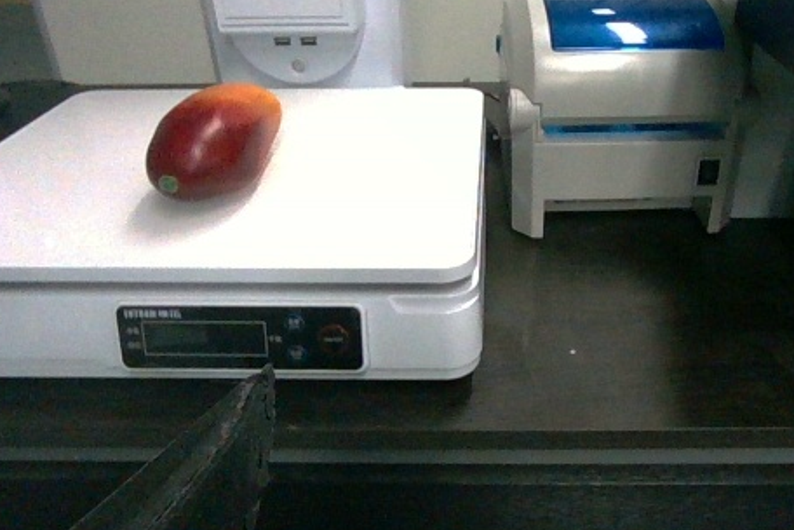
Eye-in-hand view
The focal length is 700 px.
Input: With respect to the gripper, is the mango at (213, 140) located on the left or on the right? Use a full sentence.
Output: The lateral correction needed for the mango at (213, 140) is to the left.
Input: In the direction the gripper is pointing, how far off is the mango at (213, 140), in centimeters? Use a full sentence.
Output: For the fingertips to be even with the mango at (213, 140), the arm must advance 28.7 centimeters.
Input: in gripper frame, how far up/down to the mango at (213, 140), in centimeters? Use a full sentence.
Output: The up/down offset of the mango at (213, 140) from the tool axis, in the tool frame, is 8.2 centimeters down.
